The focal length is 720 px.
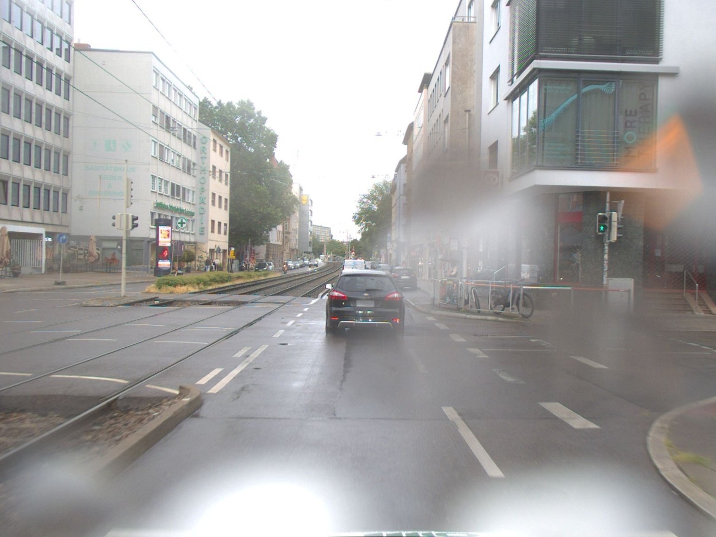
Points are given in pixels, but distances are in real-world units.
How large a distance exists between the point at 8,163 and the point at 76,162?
12.8 metres

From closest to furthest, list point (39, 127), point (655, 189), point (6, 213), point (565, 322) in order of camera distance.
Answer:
point (565, 322) < point (655, 189) < point (6, 213) < point (39, 127)

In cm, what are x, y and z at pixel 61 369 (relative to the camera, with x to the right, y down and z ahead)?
(-437, 142, 1083)

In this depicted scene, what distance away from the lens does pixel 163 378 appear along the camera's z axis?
1007 cm

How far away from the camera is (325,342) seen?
14710mm

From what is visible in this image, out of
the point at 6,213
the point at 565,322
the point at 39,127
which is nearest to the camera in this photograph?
the point at 565,322

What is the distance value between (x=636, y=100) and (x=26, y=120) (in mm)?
51203

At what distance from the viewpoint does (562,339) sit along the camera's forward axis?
16289 millimetres

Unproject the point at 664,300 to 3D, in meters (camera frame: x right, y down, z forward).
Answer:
(9.81, 0.99, 22.80)

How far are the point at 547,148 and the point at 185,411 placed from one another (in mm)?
17367

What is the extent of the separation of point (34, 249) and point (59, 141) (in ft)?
45.7

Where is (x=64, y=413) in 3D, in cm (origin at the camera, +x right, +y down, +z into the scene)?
(-336, 158, 840)

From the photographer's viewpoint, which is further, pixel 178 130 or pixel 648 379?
pixel 178 130

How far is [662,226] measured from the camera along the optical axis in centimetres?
2542

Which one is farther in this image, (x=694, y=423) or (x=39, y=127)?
(x=39, y=127)

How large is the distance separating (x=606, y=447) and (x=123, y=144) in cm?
6804

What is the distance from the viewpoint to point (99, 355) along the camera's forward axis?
12.4 meters

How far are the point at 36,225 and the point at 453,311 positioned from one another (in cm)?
4816

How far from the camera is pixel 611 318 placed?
2143cm

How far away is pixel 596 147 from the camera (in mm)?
22214

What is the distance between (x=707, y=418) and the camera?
289 inches

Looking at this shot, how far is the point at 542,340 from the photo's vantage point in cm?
1606

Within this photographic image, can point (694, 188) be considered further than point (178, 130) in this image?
No
